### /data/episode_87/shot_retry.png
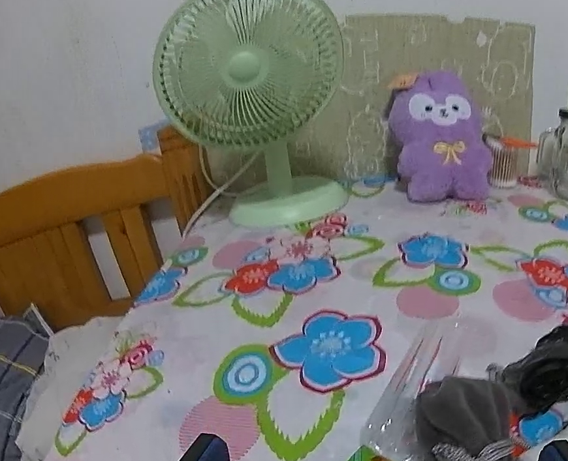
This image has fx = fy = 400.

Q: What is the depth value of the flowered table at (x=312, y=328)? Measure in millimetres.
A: 316
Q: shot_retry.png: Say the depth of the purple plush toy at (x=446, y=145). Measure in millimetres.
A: 517
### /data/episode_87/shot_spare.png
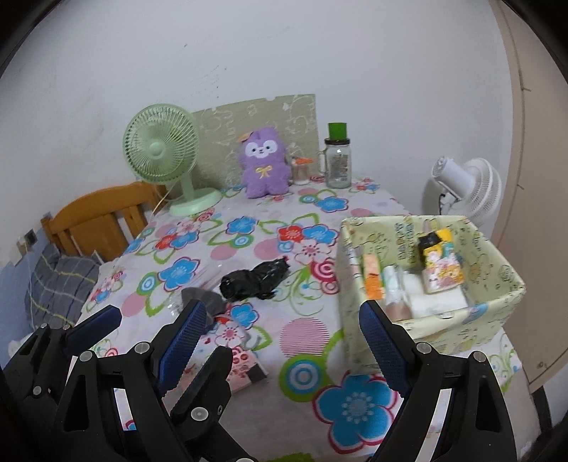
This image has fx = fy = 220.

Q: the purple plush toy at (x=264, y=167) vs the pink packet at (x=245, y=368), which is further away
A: purple plush toy
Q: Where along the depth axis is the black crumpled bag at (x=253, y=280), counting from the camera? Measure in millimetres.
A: 283
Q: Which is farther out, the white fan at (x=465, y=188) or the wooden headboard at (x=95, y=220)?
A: wooden headboard
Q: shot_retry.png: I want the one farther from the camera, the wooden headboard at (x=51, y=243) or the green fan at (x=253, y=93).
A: wooden headboard
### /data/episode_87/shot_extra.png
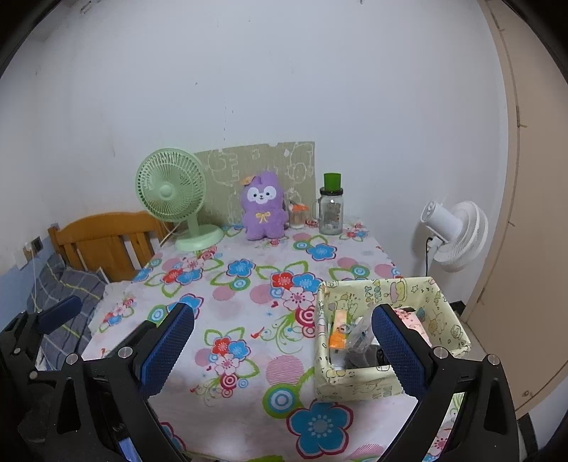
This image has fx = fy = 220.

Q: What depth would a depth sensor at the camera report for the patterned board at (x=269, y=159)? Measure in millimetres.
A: 707
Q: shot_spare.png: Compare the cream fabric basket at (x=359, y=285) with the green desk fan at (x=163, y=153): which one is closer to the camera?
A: cream fabric basket
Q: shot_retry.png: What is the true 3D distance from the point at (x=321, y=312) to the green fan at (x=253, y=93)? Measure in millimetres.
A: 253
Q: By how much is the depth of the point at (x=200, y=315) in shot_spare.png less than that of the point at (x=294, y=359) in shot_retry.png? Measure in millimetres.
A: 178
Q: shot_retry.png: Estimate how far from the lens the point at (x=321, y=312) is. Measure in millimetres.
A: 336
